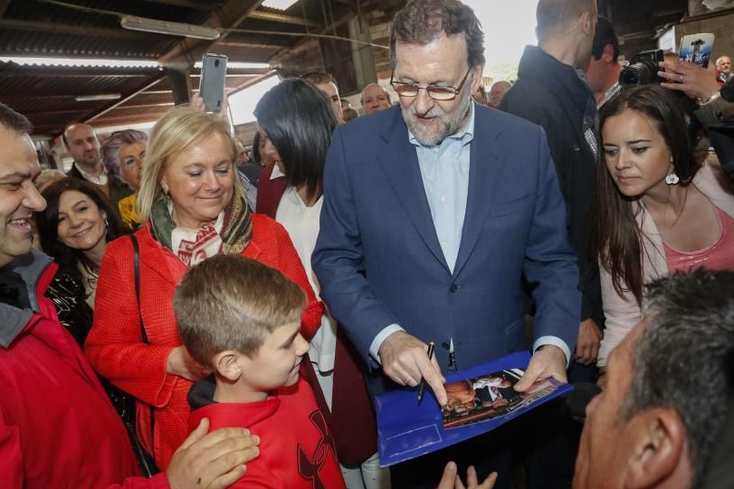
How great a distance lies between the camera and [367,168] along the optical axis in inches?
70.2

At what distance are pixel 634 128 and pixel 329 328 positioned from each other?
1.66 meters

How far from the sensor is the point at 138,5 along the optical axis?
359 inches

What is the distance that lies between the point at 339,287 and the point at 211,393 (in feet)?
1.88

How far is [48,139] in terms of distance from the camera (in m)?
16.1

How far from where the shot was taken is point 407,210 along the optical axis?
5.57ft

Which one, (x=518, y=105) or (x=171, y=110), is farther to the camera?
(x=518, y=105)

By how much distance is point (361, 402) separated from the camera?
2.21 meters

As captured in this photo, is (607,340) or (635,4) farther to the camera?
(635,4)

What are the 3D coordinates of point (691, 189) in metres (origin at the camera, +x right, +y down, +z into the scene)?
(1.45, -0.25, 2.12)

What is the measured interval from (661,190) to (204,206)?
2.02 m

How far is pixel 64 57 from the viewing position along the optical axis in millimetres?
9345

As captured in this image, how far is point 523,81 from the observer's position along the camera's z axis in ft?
8.42

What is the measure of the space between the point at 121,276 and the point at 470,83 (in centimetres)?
152

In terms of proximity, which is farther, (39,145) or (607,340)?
(39,145)

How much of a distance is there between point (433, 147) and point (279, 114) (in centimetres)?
97

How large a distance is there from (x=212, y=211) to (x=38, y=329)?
2.54 ft

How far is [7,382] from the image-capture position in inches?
46.5

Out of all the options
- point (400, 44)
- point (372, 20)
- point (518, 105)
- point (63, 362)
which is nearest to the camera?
point (63, 362)

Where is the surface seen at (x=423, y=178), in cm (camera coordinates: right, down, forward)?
(21, -25, 179)

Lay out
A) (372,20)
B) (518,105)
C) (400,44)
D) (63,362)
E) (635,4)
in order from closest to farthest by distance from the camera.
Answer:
(63,362) → (400,44) → (518,105) → (635,4) → (372,20)

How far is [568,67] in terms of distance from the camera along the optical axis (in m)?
2.54

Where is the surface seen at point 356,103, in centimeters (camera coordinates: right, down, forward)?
(-27, -348, 1160)
